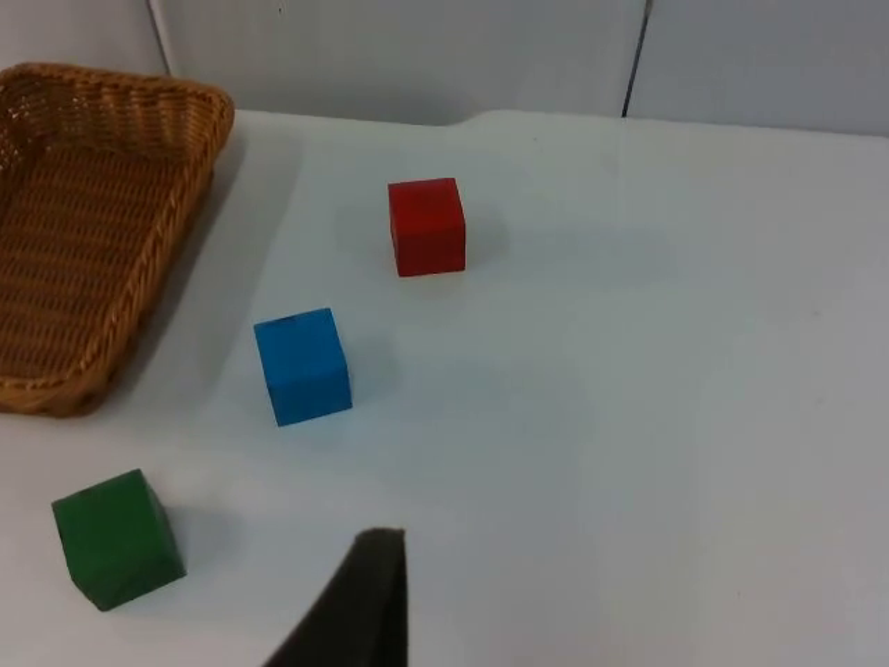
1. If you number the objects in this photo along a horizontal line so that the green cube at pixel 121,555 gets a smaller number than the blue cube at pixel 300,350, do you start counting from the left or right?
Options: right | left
left
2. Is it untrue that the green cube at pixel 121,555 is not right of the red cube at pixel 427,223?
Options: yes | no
no
